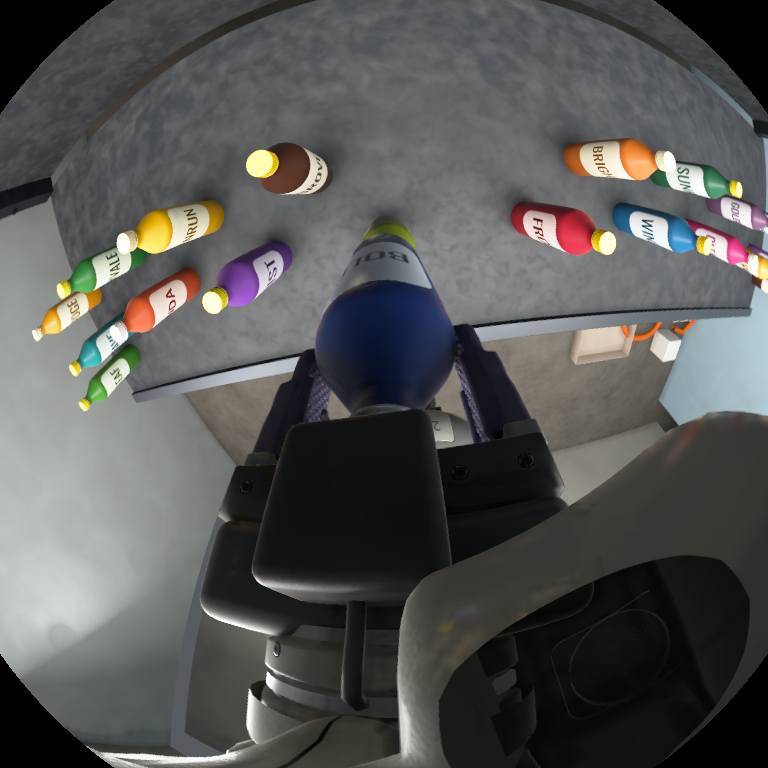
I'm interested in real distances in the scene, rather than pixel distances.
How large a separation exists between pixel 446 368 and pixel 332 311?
0.059 metres

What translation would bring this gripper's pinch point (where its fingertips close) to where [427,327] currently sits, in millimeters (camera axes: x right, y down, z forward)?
(16, -9, -40)

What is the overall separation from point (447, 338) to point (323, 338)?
57 mm

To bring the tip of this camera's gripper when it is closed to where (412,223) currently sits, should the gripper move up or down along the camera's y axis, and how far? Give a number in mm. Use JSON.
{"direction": "up", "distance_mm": 293}

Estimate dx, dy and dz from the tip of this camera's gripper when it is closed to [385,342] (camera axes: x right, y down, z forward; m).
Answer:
(-0.002, -0.001, -0.049)

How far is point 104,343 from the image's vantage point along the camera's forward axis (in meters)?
0.448

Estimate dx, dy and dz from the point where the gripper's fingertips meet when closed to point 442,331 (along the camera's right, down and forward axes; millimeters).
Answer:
(24, -8, -34)

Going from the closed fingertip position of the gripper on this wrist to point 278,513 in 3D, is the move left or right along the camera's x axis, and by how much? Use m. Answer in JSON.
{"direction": "left", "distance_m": 0.020}

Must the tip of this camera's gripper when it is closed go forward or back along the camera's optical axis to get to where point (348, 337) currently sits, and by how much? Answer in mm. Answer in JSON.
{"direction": "back", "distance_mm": 43}

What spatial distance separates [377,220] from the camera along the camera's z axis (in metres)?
0.407

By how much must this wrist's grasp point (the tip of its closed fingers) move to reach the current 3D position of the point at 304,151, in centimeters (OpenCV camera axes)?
(-10.2, -27.6, 10.3)

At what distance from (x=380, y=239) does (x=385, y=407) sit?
0.647 ft

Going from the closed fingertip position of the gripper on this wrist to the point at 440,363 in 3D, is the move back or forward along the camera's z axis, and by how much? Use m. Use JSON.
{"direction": "back", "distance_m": 0.036}

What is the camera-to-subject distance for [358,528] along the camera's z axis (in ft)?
0.126

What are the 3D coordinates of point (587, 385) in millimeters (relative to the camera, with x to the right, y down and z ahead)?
(1510, 11, 1725)

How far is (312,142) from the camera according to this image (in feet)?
1.236

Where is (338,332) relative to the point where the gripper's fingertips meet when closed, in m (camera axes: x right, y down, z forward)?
(-0.022, -0.007, -0.039)

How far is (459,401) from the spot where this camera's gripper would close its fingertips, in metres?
1.727

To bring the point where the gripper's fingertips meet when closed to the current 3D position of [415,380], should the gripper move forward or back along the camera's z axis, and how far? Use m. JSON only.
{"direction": "back", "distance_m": 0.050}

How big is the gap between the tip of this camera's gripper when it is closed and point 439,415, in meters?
0.476
